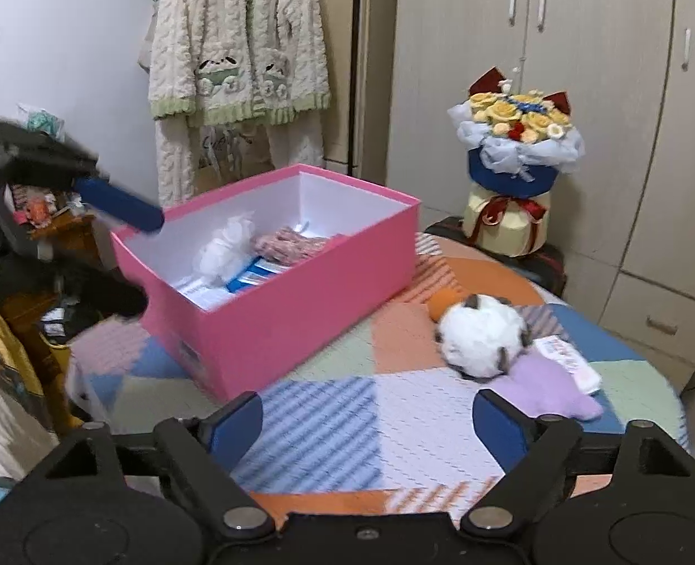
Question: For this image, determine the depth of the spot at [184, 261].
Answer: Around 18.7 inches

Question: Is the gap between the camera and the spot at [42, 424] smaller than 20 inches? Answer yes or no.
Answer: No

Question: How far into the scene is the white plush @ [481, 336], counting from the camera?
Answer: Around 13.6 inches

Question: Between the purple plush @ [551, 384] and the spot at [521, 56], what's closest to the camera?
Answer: The purple plush @ [551, 384]

Question: how much farther is the spot at [89, 116] compared to the pink box @ [271, 301]
Answer: Around 37.3 inches

Question: How far are the pink box @ [271, 301] and the white plush @ [481, 336] from each other?
Answer: Around 7.1 inches

